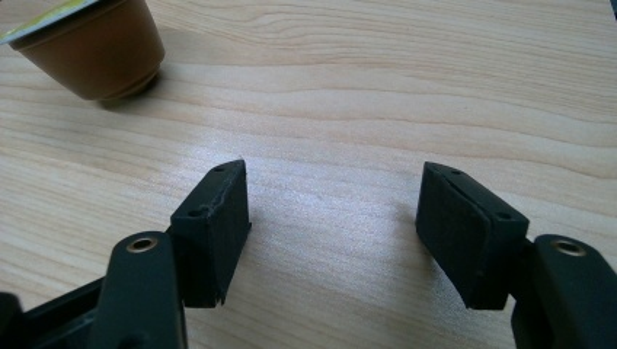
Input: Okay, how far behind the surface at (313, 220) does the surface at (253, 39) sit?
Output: 4.4 centimeters.
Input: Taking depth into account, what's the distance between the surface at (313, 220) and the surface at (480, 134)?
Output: Straight line: 7.7 centimeters.
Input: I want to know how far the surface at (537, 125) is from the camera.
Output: Maybe 12.9 centimeters.
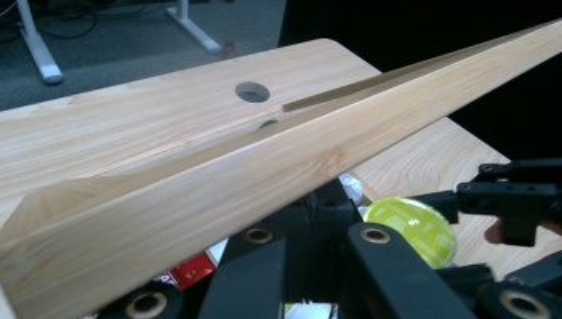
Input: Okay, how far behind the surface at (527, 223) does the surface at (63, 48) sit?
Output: 139.7 centimeters.
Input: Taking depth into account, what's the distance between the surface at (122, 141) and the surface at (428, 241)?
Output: Straight line: 31.7 centimeters.
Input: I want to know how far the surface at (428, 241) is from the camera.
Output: Maybe 19.8 centimeters.
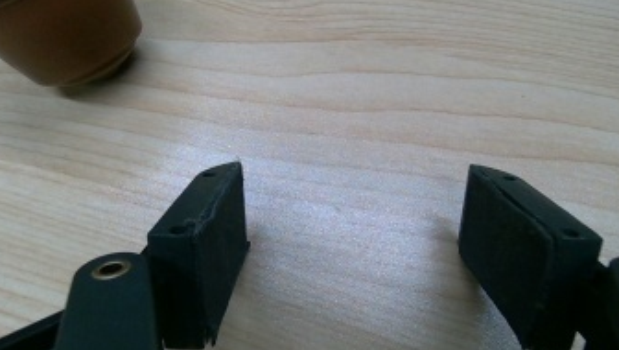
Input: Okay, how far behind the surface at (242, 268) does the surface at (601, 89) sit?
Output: 2.8 centimeters.
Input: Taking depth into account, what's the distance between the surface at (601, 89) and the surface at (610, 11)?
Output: Straight line: 4.3 centimeters.
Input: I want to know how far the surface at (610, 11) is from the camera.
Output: Maybe 15.2 centimeters.
